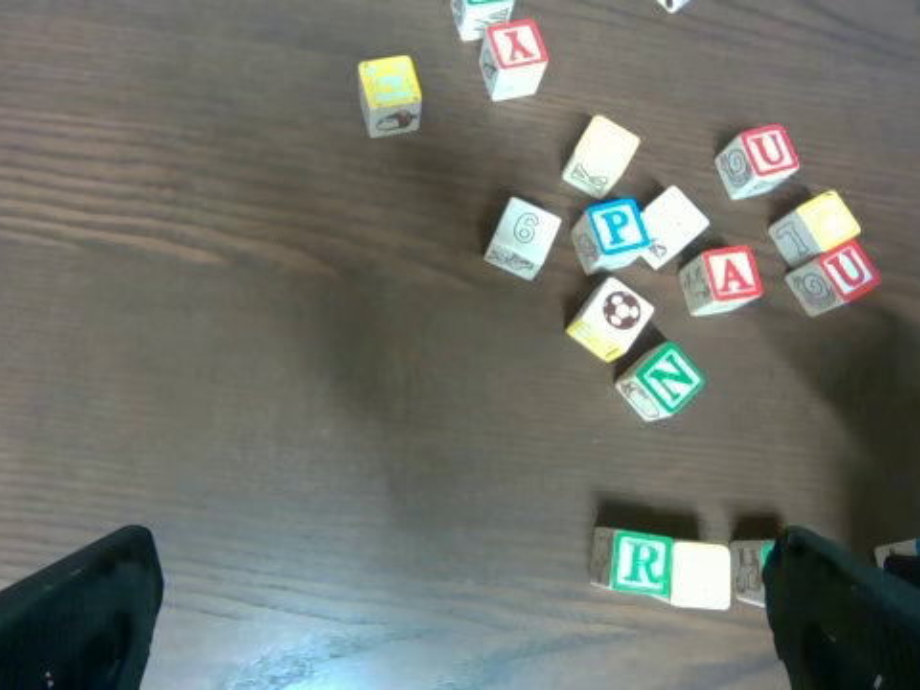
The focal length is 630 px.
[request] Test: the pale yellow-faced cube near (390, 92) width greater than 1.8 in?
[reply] No.
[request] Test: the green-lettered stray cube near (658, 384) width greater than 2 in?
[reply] No.
